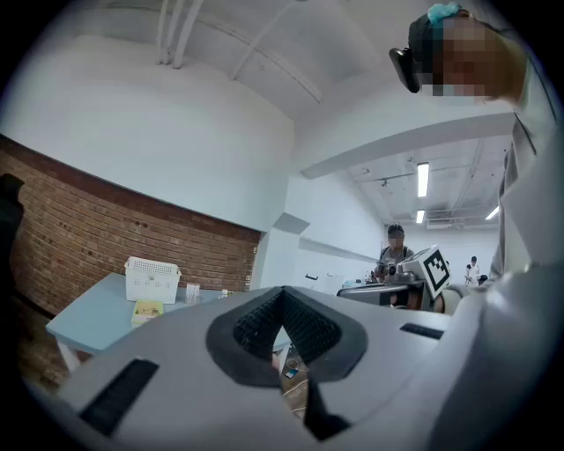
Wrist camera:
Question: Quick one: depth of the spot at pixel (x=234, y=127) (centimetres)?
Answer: roughly 115.2 centimetres

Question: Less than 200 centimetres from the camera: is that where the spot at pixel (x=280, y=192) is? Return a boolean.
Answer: true

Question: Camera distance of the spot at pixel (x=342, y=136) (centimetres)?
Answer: roughly 107.7 centimetres

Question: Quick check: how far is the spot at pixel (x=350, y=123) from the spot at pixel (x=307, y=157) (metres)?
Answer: roughly 0.571 metres

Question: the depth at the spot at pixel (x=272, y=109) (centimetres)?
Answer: roughly 148.6 centimetres

